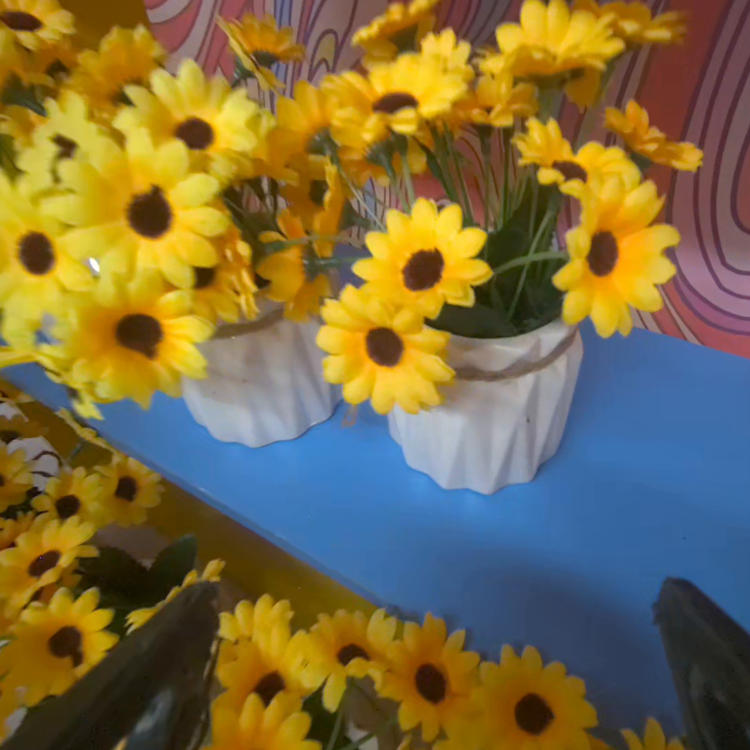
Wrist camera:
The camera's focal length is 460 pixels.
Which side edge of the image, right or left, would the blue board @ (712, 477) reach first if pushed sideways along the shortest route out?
right
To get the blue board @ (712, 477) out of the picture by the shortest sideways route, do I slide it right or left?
right
